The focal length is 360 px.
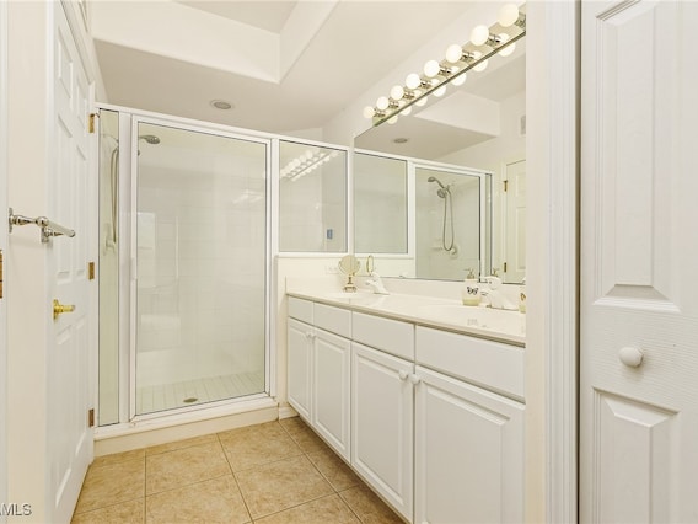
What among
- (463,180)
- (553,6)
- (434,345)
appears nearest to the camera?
(553,6)

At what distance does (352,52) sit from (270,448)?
239 centimetres

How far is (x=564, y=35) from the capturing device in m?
0.79

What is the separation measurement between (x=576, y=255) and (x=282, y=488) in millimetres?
1596

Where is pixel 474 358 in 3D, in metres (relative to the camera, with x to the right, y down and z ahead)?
(0.36, 0.28, 1.04)

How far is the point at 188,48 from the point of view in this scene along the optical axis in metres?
2.26

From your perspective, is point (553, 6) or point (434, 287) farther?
point (434, 287)

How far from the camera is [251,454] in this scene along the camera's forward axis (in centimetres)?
195

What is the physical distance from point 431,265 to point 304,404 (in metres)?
1.13

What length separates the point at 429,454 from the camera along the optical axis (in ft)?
3.94

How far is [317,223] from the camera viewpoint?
277 cm

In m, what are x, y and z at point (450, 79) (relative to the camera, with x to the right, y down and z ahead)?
(0.54, -0.98, 1.93)

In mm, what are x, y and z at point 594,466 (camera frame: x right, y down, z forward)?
(524, 438, 779)

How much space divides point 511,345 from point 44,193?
4.63ft

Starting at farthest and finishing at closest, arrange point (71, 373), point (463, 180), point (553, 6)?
point (463, 180), point (71, 373), point (553, 6)

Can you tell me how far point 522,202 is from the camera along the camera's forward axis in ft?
5.07

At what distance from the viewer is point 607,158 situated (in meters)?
0.75

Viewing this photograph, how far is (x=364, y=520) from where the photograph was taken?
1.46 metres

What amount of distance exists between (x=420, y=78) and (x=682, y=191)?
5.71ft

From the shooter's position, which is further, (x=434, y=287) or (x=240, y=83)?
(x=240, y=83)

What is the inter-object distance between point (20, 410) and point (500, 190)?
1953mm

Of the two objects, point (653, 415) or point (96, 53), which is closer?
point (653, 415)

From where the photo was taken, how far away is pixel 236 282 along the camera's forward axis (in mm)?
2488
